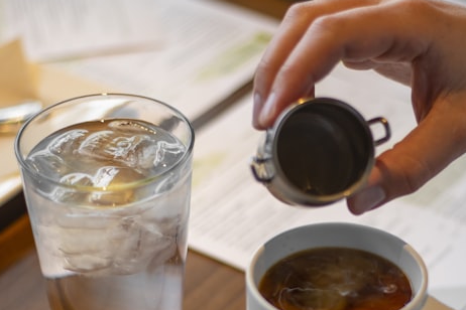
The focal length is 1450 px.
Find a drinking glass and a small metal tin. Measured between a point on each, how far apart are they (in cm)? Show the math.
Drinking glass: at (111, 239), depth ≈ 67.5 cm
Small metal tin: at (318, 152), depth ≈ 65.4 cm
Difference in the image plane ≈ 10.4 cm
Depth difference = 67.5 - 65.4 = 2.1 cm
Distance = √(difference in the image plane² + depth difference²) = √(10.4² + 2.1²) = 10.6 cm
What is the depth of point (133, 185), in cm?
67.2
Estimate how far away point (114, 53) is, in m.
1.032
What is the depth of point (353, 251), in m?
0.682
